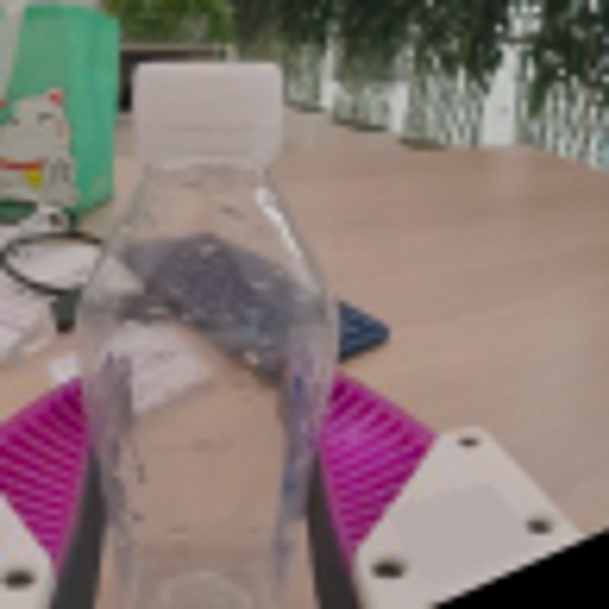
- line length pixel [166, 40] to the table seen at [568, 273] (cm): 281.9
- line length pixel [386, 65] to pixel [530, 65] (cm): 120.4
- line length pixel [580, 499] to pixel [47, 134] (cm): 62.7
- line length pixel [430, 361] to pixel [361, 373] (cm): 5.6
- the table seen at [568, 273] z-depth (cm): 55.3
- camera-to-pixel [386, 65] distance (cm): 327.1
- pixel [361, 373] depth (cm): 38.5
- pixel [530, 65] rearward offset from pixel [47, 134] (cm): 174.3
